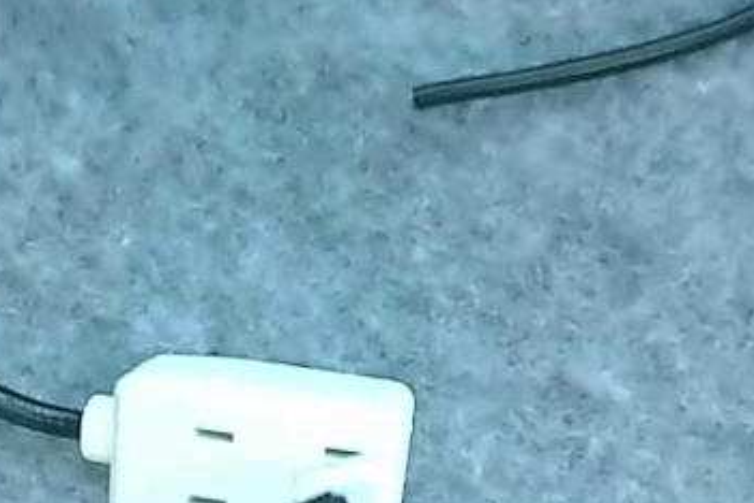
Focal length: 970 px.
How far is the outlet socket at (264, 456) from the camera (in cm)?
16.6
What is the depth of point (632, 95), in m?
0.156
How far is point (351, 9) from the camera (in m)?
0.157
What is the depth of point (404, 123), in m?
0.160
